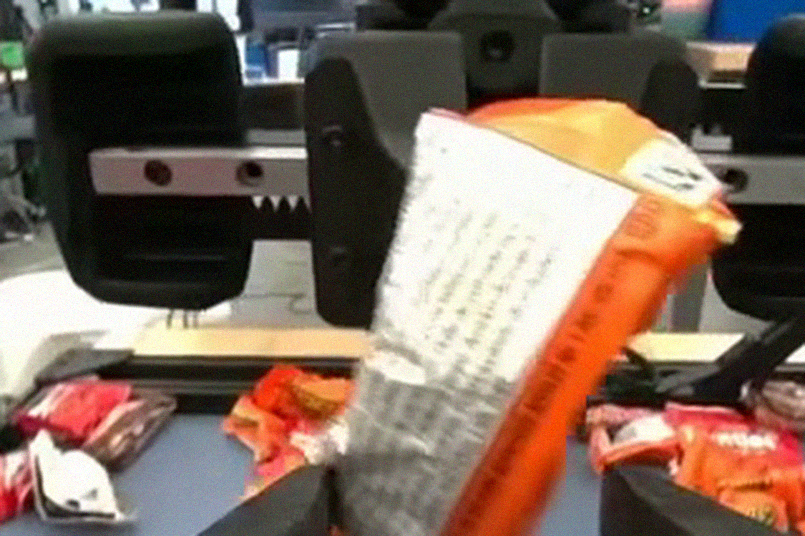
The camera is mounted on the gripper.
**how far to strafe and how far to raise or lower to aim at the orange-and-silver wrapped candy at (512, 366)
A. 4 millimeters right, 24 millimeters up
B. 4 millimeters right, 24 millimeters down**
A. 4 millimeters right, 24 millimeters up

